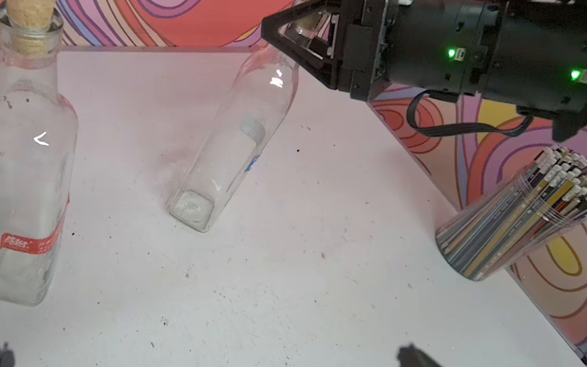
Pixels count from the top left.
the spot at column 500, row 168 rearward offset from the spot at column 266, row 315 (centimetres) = 33
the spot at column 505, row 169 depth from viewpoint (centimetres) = 76
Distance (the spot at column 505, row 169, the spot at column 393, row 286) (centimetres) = 33
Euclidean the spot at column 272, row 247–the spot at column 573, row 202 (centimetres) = 34
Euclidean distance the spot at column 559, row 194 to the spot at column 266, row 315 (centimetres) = 36
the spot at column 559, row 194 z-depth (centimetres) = 54
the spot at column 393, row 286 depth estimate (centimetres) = 56
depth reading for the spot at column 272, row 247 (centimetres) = 50
